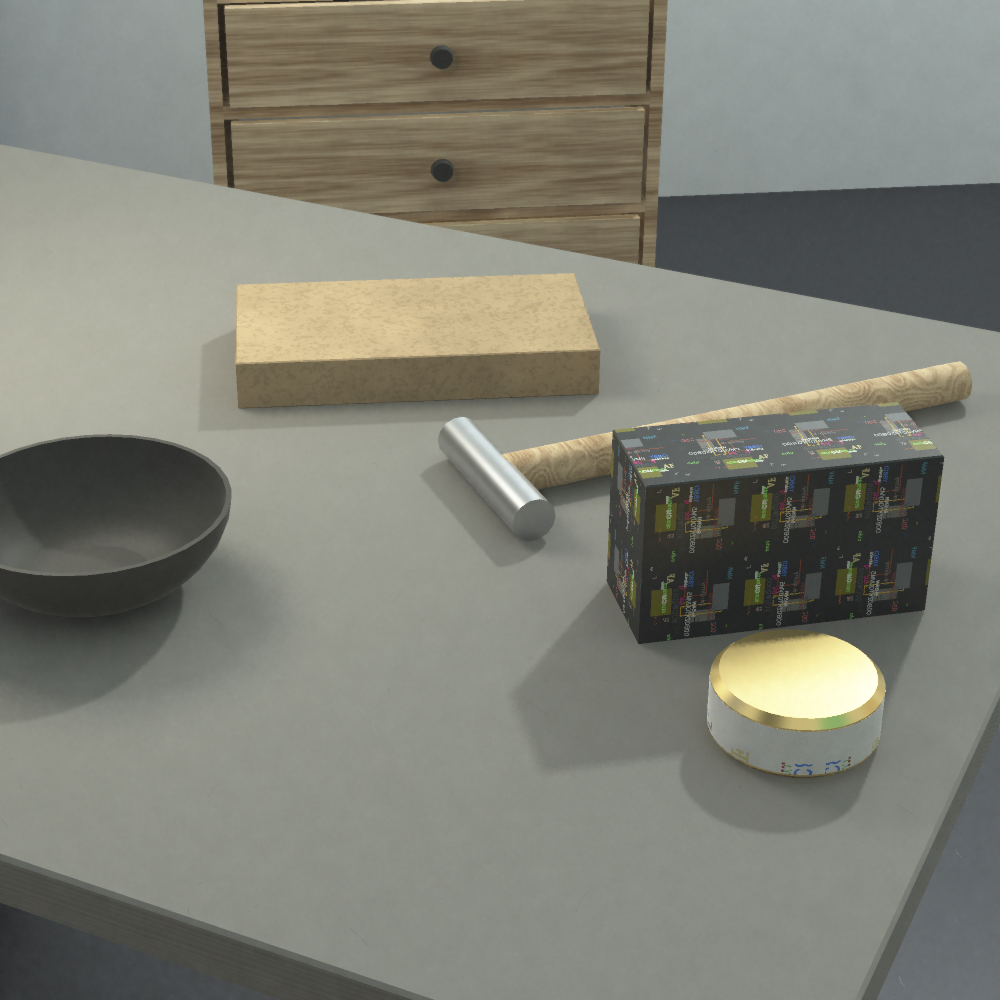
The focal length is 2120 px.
[request] Find the distance between the can at pixel [795, 703] and the camera.
[reply] About 100.7 centimeters.
[request] Need depth of the bowl at pixel [105, 522] from the camera.
[reply] About 120.1 centimeters.
[request] Depth to the box at pixel [771, 521], please.
[reply] About 109.3 centimeters.
[request] In this picture, how far from the camera is the hammer at pixel [592, 454]?
[reply] About 125.2 centimeters.
[request] i need the depth for point [735, 595]
[reply] About 111.1 centimeters.
[request] What's the z-distance of point [873, 487] from the camera?
[reply] About 109.7 centimeters.
[request] Of point [96, 309] and point [557, 170], is the latter farther from the camera? (Y/N)
[reply] Y.
